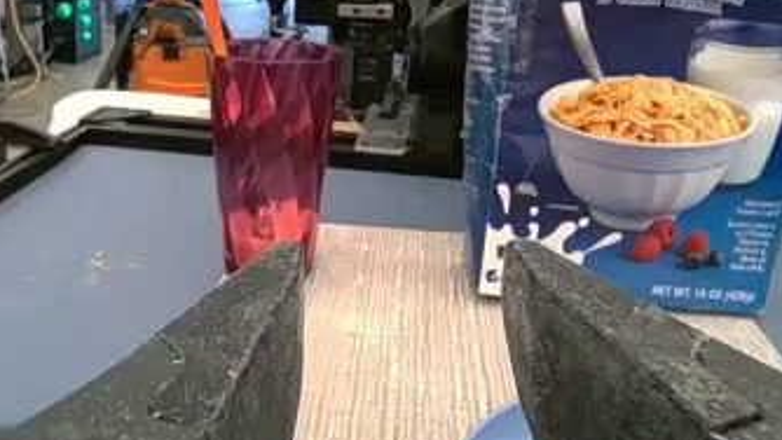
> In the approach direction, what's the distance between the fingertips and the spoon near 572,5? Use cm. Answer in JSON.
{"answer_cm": 37.0}
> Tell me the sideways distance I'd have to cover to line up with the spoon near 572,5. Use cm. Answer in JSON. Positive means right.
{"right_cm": 13.0}
